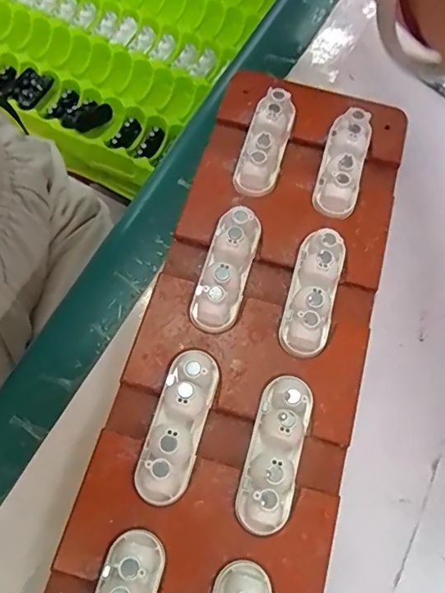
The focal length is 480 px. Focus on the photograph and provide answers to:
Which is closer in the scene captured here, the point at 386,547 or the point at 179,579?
the point at 179,579

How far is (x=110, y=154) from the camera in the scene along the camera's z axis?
1.996 feet

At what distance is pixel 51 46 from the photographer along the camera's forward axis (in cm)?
70.5

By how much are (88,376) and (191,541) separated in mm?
89

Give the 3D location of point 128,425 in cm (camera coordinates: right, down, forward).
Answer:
(-3.8, 5.3, 19.4)

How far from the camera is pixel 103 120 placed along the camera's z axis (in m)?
0.659

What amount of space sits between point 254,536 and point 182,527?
2.8 cm

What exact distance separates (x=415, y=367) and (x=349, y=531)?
0.085 m

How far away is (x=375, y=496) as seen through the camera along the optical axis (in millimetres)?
199

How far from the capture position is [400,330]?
0.238 m

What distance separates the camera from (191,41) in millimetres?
716

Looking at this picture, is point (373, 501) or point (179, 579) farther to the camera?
point (373, 501)

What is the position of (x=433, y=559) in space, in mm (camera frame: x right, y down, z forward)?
(88, 110, 191)

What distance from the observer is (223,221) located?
0.228 metres

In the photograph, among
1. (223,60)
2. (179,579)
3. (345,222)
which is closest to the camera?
(179,579)

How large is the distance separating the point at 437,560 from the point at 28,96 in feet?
2.221

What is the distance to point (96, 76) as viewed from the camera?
700 millimetres

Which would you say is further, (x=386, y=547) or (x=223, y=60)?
(x=223, y=60)

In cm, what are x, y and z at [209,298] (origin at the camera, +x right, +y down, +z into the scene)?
(-0.5, 0.2, 20.4)

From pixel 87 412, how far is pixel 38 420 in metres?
0.021

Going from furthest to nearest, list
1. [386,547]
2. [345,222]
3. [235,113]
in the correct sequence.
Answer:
[235,113] > [345,222] > [386,547]

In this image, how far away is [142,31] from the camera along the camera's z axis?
2.327 ft

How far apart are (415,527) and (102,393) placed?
15.0cm
